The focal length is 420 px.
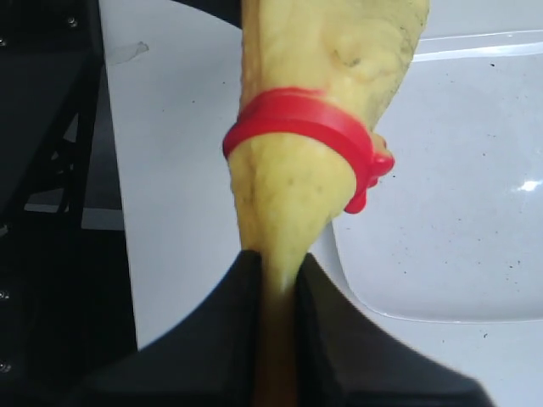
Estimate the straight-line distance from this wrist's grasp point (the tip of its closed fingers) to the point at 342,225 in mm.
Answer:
210

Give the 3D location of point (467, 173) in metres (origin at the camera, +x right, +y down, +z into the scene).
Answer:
(0.155, -0.010, 0.332)

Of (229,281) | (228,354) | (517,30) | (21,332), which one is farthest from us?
(517,30)

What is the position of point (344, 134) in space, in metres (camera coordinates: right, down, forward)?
(0.019, -0.014, 0.111)

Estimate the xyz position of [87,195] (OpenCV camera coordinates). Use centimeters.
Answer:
(-16.8, 0.8, 38.7)

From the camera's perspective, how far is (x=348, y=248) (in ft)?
1.039

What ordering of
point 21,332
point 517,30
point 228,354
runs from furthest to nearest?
point 517,30 → point 21,332 → point 228,354

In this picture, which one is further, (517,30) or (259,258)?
(517,30)

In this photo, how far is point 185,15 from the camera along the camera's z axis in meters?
0.371

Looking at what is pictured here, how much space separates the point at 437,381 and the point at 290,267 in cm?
5.4

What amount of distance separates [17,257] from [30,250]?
14mm

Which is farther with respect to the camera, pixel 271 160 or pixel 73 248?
pixel 73 248

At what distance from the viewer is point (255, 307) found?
0.091m

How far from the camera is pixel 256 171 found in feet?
0.359

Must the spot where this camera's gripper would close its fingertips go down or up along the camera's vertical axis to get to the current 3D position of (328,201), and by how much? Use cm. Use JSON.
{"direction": "up", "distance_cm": 3.0}

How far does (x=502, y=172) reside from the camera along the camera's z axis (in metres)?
0.330

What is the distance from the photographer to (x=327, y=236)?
0.321 metres

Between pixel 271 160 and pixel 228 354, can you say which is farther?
pixel 271 160

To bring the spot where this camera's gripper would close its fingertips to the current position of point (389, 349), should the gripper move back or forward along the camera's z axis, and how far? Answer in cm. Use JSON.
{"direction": "back", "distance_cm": 5.2}

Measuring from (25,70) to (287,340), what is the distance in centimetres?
29.9

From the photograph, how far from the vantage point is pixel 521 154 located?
33.4 centimetres

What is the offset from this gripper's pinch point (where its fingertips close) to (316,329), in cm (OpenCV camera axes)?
(0.7, -0.8, -4.5)

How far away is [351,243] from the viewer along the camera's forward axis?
31.8 cm

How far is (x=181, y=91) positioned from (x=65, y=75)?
0.086m

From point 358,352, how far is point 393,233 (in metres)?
0.265

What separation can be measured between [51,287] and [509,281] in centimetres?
34.4

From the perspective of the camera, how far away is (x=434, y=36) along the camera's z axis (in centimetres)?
37.5
